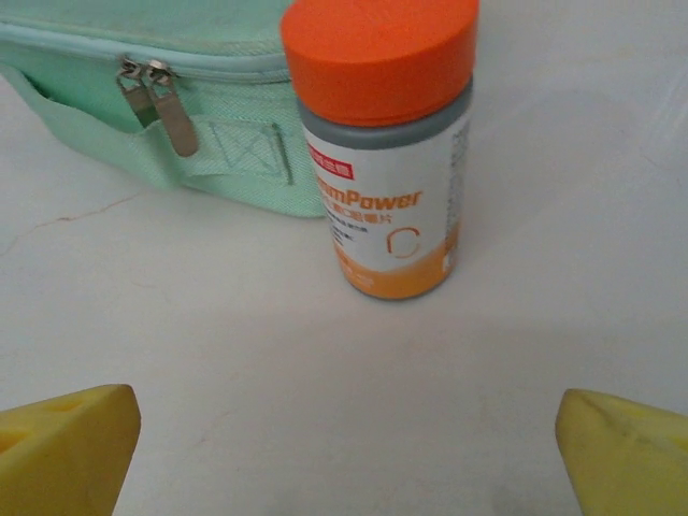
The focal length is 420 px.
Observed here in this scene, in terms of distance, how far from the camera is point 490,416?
0.147m

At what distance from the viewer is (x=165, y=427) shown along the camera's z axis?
0.161m

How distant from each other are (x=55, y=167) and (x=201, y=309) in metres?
0.171

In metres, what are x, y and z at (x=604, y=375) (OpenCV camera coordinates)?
(0.094, 0.042, 0.149)

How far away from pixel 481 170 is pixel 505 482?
14.6cm

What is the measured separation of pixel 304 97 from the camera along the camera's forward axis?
113 mm

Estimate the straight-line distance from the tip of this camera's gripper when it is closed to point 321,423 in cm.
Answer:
6.6

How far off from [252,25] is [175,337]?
0.427 ft

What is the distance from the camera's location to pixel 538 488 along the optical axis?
0.132 metres

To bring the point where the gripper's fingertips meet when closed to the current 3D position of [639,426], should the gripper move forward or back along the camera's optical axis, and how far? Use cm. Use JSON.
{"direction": "back", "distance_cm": 2.1}

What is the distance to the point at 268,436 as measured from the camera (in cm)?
15.3

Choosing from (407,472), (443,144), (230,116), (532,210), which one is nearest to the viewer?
(443,144)

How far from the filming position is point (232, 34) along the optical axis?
153 millimetres

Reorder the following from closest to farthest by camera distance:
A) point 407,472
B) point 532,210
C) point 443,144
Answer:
point 443,144 < point 407,472 < point 532,210

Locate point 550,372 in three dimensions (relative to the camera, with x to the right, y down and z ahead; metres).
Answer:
(0.076, 0.042, 0.153)

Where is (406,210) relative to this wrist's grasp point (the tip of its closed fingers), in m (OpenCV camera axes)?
(0.019, -0.049, 0.041)

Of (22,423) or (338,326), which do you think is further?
(338,326)

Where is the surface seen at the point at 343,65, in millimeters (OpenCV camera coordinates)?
(0, -46, 100)

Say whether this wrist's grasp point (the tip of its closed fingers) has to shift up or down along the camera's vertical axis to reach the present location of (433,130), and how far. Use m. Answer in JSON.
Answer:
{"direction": "up", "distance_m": 0.068}

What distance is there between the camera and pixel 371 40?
10.0 cm

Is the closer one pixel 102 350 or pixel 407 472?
pixel 407 472

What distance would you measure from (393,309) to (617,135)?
157mm

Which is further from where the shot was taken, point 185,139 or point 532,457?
point 185,139

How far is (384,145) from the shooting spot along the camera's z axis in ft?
0.373

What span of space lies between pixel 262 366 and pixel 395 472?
2.54 inches

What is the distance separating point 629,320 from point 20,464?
0.609 feet

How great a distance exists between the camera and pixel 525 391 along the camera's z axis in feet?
0.492
